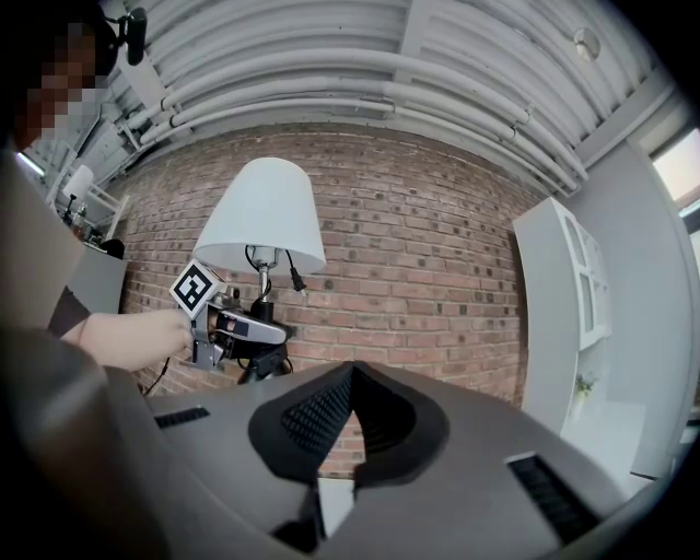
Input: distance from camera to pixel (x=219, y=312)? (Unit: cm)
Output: That's 19.8 centimeters.
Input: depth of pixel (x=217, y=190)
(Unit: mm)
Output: About 653 millimeters from the camera.
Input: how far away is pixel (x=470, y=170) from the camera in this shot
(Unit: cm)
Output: It's about 81.8 centimeters away.
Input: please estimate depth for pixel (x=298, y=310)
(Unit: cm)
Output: Roughly 56.2 centimeters from the viewpoint.
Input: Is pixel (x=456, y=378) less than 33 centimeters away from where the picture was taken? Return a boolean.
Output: false
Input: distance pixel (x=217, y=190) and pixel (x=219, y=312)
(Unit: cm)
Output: I get 85.9 centimeters.
